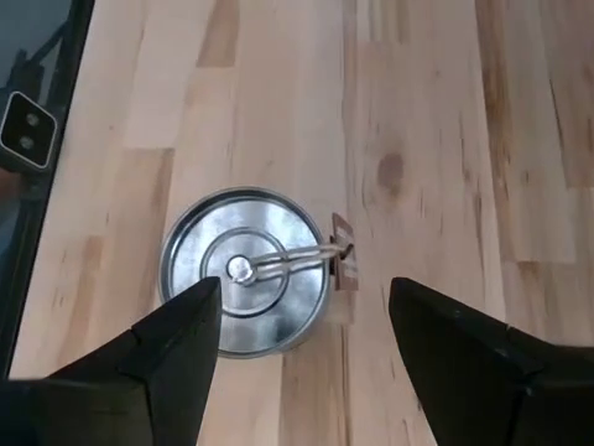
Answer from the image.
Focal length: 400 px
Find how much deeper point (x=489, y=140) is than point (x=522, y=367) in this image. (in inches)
8.4
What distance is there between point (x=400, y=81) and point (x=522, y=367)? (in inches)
10.6
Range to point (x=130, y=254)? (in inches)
10.8
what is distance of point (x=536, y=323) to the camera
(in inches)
9.5
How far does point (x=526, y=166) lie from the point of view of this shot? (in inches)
10.6
